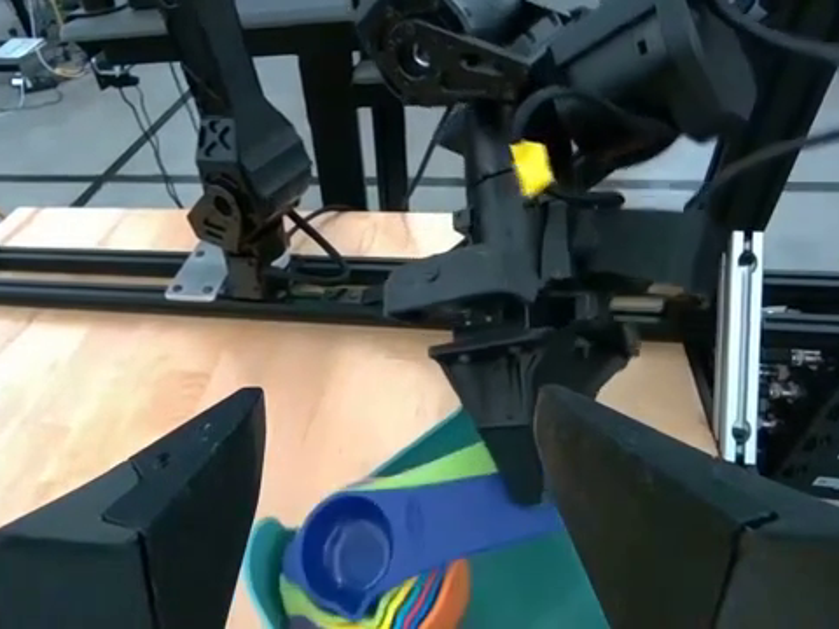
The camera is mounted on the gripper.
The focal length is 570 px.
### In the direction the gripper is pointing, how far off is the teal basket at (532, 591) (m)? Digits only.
0.139

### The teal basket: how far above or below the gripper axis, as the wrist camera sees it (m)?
down by 0.186

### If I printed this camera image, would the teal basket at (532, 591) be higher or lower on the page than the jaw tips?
lower

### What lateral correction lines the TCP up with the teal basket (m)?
right by 0.086

